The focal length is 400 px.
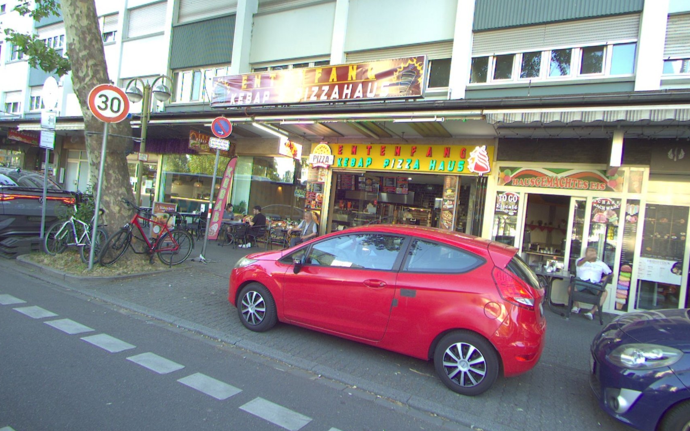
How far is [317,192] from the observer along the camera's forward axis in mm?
11507

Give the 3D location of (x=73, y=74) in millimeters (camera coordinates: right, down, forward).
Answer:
(-4545, -2267, 6659)

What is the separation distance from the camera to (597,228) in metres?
8.27

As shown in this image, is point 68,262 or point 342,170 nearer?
point 68,262

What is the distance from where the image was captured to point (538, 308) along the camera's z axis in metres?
3.79

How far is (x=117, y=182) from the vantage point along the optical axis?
7.02m

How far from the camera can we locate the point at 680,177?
26.9 ft

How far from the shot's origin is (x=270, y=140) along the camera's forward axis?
12.4m

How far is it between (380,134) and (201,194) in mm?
11938

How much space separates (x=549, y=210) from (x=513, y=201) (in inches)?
205

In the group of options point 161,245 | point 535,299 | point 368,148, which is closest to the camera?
point 535,299

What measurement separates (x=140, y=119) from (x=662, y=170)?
459 inches

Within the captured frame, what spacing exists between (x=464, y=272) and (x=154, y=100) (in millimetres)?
11603

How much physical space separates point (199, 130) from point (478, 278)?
33.0 feet

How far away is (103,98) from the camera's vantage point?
6.40 meters

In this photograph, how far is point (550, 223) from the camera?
1313 cm

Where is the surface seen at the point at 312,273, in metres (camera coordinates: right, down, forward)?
(-0.36, 0.62, 4.48)

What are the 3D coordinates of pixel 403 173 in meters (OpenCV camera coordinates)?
(1.49, -1.04, 10.28)

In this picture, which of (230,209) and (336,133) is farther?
(230,209)

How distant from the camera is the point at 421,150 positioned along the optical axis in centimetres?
1001

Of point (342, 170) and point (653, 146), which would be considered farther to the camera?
point (342, 170)

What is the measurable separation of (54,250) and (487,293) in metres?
7.70

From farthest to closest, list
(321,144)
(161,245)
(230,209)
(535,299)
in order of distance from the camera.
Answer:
(230,209), (321,144), (161,245), (535,299)
